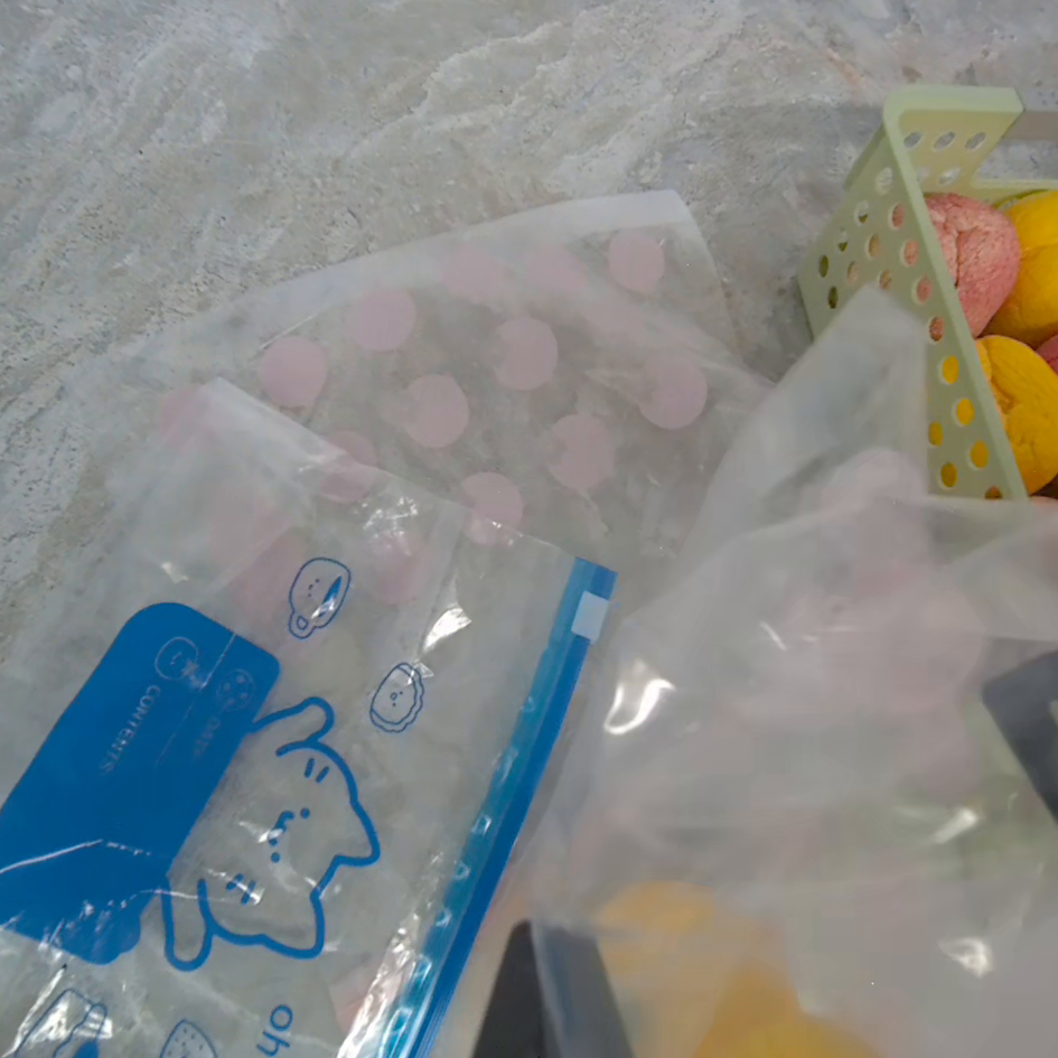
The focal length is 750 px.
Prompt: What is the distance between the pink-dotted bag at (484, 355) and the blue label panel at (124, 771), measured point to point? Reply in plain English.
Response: Just about 0.178 metres.

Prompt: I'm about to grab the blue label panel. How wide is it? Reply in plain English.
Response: I'd estimate 0.047 metres.

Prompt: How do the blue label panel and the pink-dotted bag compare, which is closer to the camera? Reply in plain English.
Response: It's the blue label panel.

